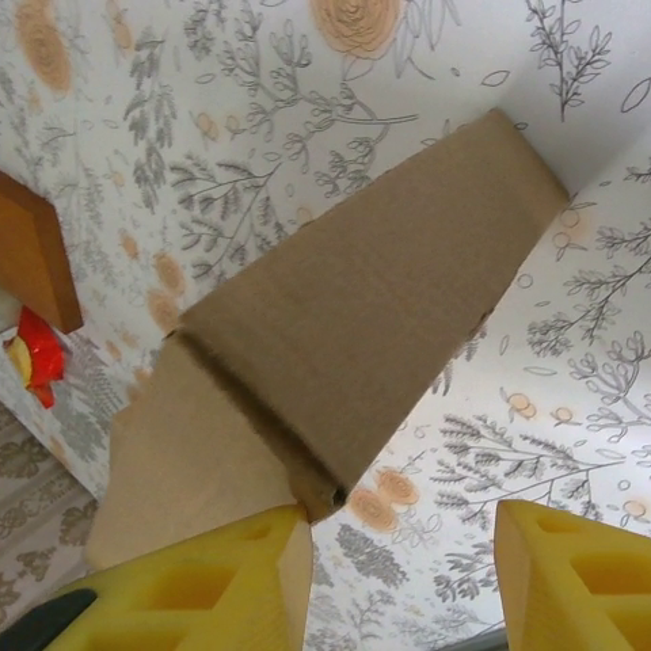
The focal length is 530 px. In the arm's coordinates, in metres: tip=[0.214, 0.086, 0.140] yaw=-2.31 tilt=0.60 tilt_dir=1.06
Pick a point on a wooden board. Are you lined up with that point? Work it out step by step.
Wooden board: at (10, 227)
Spot straight below the gripper: (608, 254)
Gap right in the picture ≈ -0.423 m
Gap up in the picture ≈ -0.066 m, ignoring height (the point only appears above the landing spot because of the viewpoint)
Picture right, in the arm's axes = (cos(yaw), sin(yaw)) = (cos(-2.31), sin(-2.31)) = (-0.674, -0.739)
Picture up, in the arm's axes = (-sin(yaw), cos(yaw)) = (0.739, -0.674)
Move = gap right · picture right + gap up · picture up = -0.423 · (-0.674, -0.739) + (-0.066) · (0.739, -0.674) = (0.236, 0.357) m
New position = tip + move = (0.214, 0.086) + (0.236, 0.357) = (0.450, 0.443) m
Distance to move = √(0.236² + 0.357²) = 0.428 m
Lined up (within 0.02 m)? 0.428 ≥ 0.02, so no
